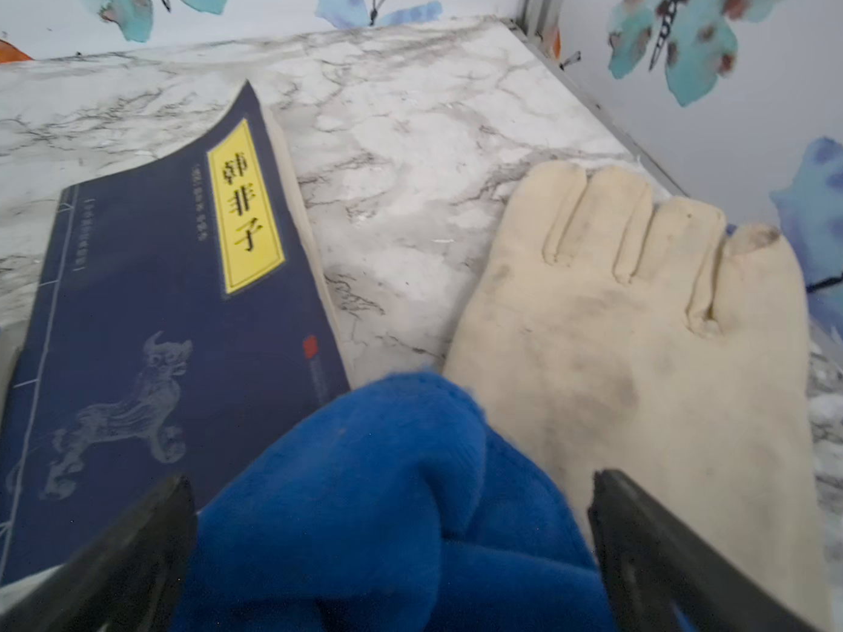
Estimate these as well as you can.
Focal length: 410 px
**How far do I shift left or right to line up with the cream glove at pixel (648,346) in cm? Answer in a sentence.**
The side offset from the fingertips to the cream glove at pixel (648,346) works out to 10.9 centimeters right.

**find the forward offset of the cream glove at pixel (648,346) from the fingertips along the gripper's axis
Use cm. Answer in a sentence.**
The forward distance from the fingertips along the tool axis to the cream glove at pixel (648,346) is 7.5 centimeters.

